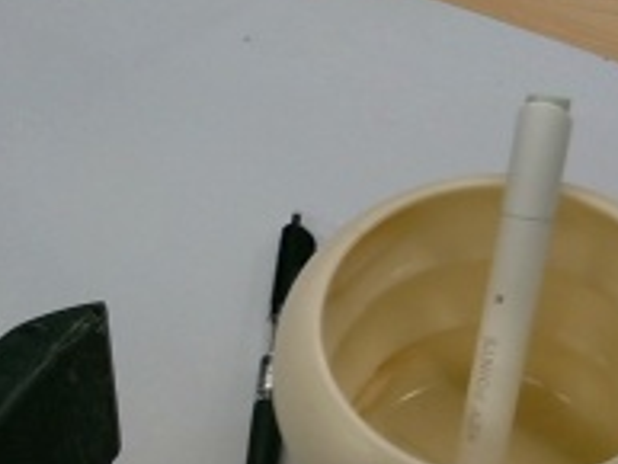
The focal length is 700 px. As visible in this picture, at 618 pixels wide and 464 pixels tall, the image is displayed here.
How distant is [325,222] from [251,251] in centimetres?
3.5

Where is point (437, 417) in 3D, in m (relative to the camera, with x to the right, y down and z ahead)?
(0.043, 0.063, 0.229)

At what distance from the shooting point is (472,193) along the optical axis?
0.17 m

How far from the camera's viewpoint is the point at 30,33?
47.4cm

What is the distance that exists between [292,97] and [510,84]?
114 millimetres

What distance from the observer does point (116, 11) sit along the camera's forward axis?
476 mm

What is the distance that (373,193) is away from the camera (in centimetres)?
32.0

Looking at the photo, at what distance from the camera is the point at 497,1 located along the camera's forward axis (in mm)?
450

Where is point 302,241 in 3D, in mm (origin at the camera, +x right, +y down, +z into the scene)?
(-2, 4, 294)

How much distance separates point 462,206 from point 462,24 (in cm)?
25.7

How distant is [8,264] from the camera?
32.8 centimetres

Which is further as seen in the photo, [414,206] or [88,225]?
[88,225]

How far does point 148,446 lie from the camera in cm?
24.9

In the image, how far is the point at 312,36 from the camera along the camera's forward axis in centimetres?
41.7

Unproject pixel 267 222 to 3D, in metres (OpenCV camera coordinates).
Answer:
(-0.018, -0.004, 0.318)

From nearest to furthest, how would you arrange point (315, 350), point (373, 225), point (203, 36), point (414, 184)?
1. point (315, 350)
2. point (373, 225)
3. point (414, 184)
4. point (203, 36)

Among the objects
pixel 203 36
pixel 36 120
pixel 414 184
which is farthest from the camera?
pixel 203 36

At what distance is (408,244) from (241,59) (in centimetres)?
25.9

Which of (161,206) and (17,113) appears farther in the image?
(17,113)

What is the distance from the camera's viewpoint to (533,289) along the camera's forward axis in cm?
16.1

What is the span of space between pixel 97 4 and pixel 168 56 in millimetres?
95

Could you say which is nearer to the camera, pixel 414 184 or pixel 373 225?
pixel 373 225

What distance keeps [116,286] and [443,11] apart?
0.812 ft
